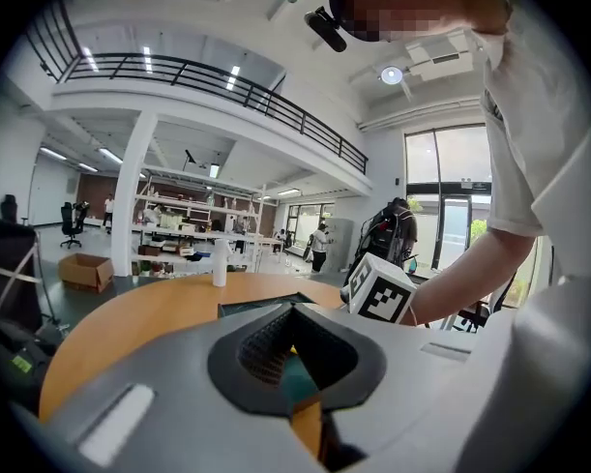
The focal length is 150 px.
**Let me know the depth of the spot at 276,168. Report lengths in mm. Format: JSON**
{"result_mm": 3723}

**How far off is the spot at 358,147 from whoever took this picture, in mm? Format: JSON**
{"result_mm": 4062}

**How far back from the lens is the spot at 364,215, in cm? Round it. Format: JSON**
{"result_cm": 424}

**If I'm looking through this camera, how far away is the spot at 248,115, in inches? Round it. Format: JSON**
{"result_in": 72}

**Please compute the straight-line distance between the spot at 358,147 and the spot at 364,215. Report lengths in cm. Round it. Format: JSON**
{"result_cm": 222}

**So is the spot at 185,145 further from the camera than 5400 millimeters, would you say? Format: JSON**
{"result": false}

